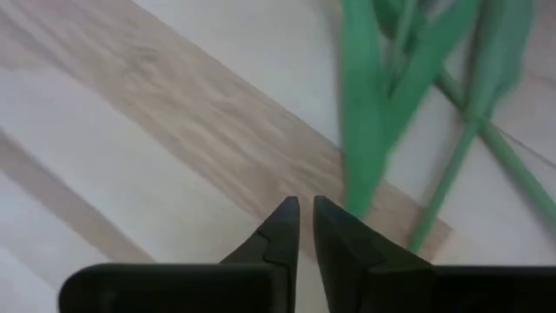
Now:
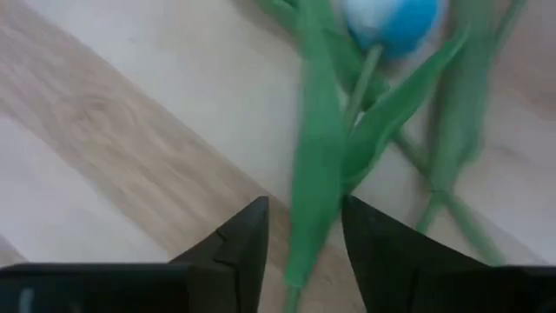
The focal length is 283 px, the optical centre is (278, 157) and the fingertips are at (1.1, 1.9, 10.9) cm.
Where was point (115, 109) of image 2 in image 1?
[166, 60]
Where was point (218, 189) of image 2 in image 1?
[267, 130]
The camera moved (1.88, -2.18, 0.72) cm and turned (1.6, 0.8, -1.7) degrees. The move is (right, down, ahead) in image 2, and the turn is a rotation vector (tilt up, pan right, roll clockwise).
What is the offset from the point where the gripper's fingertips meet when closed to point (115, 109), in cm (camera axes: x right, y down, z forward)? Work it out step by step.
In image 1: (166, 60)
Lens distortion: small
Corrected for the turn = (166, 60) rotated by (-1.6, -0.8, 1.7) degrees = (165, 65)
Shift in x = 165 - 115 = 50 px
Pixels from centre = 165 - 278 = -113 px
Depth = (focal length * move right - pixels from centre * move ahead) / shift = (283 * 1.88 - (-113) * 0.72) / 50 = (532.04 - (-81.36)) / 50 = 613.4 / 50 = 12.3 cm
Right of the camera = (x - centre x) * depth / focal length = (115 - 278) * 12.3 / 283 = -7.1 cm
Down from the camera = (y - centre y) * depth / focal length = (109 - 157) * 12.3 / 283 = -2.1 cm
Offset = (right, down, depth) - fingertips = (-7.1, -2.1, 12.3) - (1.1, 1.9, 10.9) = (-8.2, -4.0, 1.4) cm
Would the fingertips close on that exact spot? no
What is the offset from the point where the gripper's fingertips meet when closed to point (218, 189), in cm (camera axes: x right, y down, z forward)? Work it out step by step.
In image 1: (267, 130)
Lens distortion: small
Corrected for the turn = (267, 130) rotated by (-1.6, -0.8, 1.7) degrees = (264, 138)
Shift in y = 138 - 189 = -51 px
Pixels from centre = 138 - 157 = -19 px
Depth = (focal length * move down - pixels from centre * move ahead) / shift = (283 * (-2.18) - (-19) * 0.72) / (-51) = (-616.94 - (-13.68)) / (-51) = -603.26 / (-51) = 11.8 cm
Right of the camera = (x - centre x) * depth / focal length = (218 - 278) * 11.8 / 283 = -2.5 cm
Down from the camera = (y - centre y) * depth / focal length = (189 - 157) * 11.8 / 283 = 1.3 cm
Offset = (right, down, depth) - fingertips = (-2.5, 1.3, 11.8) - (1.1, 1.9, 10.9) = (-3.6, -0.6, 0.9) cm
Would the fingertips close on that exact spot? maybe
